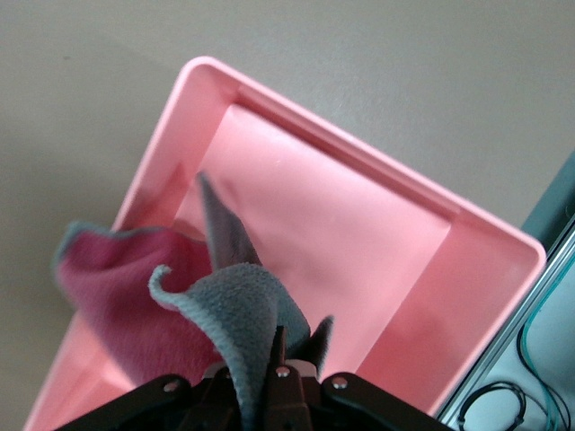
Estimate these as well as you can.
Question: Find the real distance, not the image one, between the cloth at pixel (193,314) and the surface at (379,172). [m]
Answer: 0.207

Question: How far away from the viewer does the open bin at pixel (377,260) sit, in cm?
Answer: 31.2

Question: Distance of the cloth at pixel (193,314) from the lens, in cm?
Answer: 11.7

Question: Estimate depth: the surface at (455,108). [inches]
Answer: 11.3

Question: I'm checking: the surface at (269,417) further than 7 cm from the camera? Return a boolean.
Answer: True

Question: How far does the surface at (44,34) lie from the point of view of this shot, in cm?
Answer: 27.9

